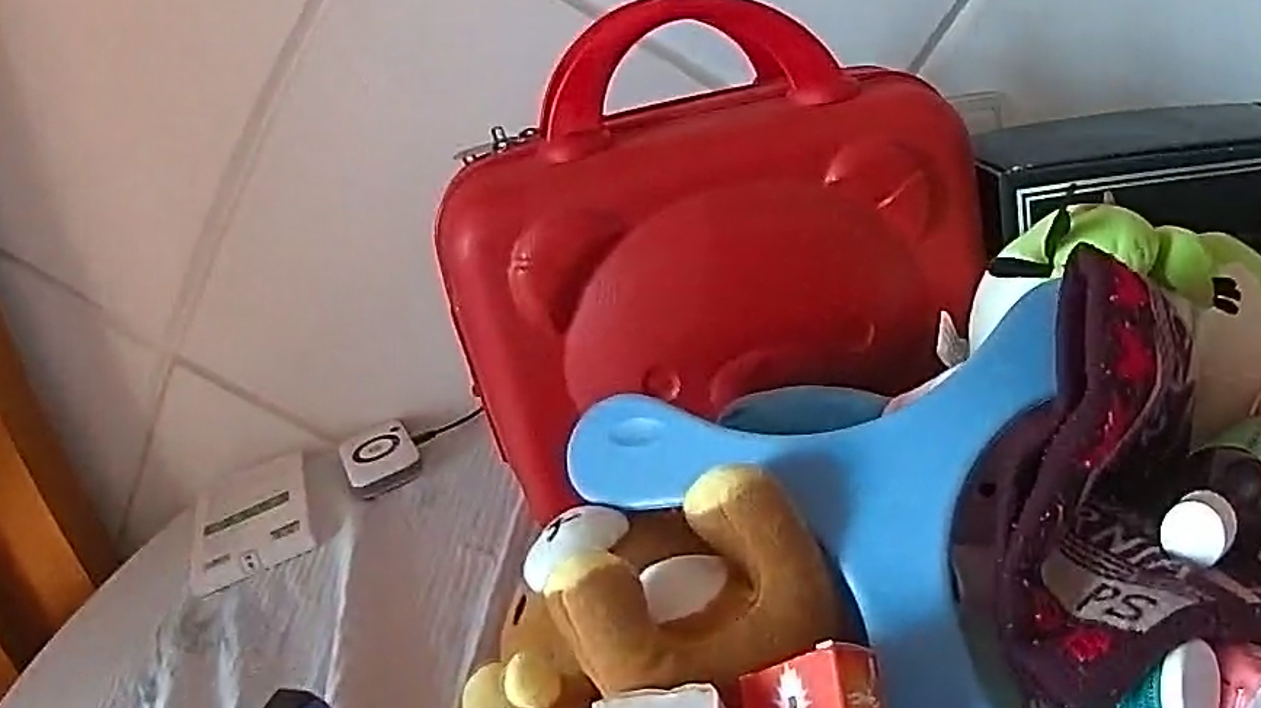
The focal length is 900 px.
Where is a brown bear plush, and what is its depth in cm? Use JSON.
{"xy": [709, 592], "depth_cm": 31.2}
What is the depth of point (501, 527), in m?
0.582
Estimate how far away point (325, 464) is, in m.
0.705
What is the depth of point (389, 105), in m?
0.614
